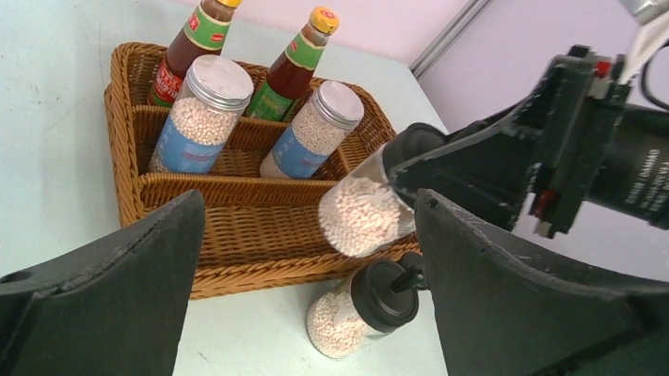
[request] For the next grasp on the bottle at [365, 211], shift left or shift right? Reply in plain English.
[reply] Aligning the TCP with the bottle at [365, 211] requires a shift to the right.
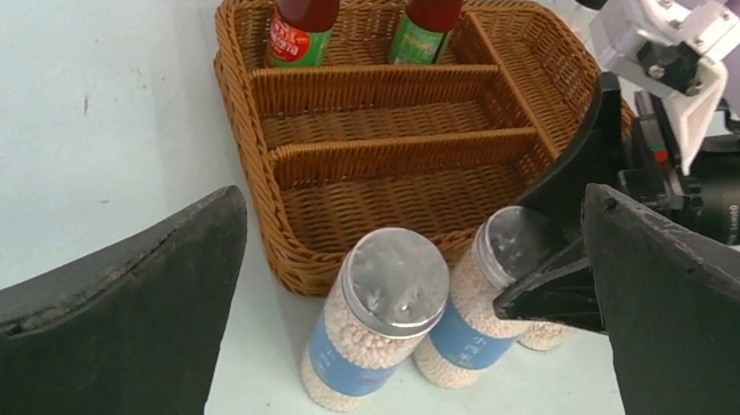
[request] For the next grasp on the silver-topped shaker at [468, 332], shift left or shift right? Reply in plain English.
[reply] Aligning the TCP with the silver-topped shaker at [468, 332] requires a shift to the right.
